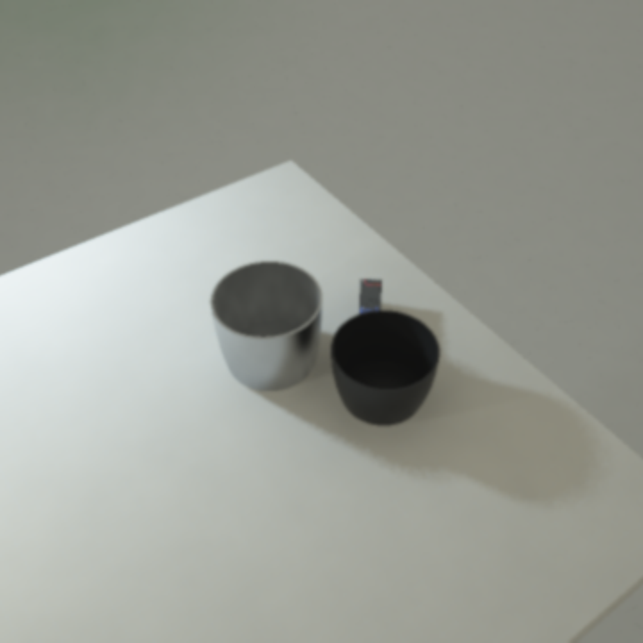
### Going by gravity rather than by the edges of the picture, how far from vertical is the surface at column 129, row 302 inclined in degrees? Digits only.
90

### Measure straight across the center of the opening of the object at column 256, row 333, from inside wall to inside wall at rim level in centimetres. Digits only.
11.5

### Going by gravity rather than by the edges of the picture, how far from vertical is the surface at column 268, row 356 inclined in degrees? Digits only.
3

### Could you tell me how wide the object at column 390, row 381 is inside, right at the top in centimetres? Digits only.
11.1

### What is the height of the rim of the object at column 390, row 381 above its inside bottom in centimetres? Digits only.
7.1

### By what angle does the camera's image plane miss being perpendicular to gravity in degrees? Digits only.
44

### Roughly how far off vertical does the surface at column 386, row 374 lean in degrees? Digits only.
90

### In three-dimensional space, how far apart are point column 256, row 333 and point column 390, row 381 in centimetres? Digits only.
17.2

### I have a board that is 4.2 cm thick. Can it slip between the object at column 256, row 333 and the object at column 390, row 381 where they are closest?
no

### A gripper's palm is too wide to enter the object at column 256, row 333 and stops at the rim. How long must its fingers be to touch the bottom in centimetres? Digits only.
8.9

